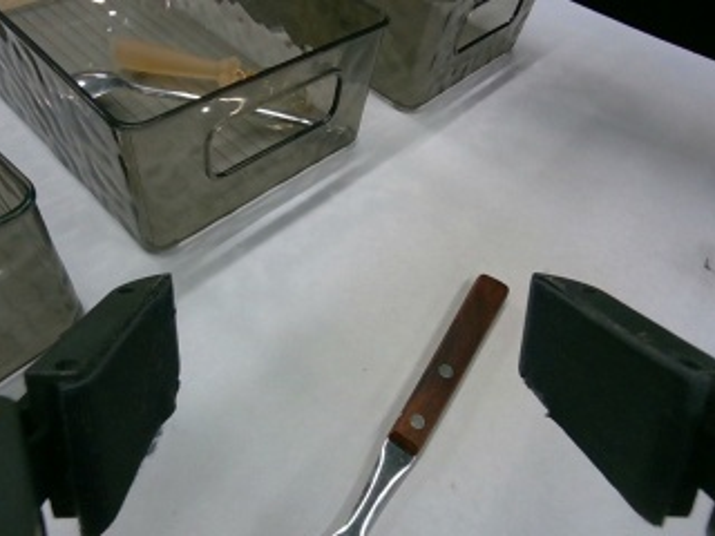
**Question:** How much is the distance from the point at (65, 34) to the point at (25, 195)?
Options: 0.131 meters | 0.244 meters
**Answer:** 0.244 meters

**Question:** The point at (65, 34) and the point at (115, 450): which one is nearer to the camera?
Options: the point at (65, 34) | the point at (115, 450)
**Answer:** the point at (115, 450)

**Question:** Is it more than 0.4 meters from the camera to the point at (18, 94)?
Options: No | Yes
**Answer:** No

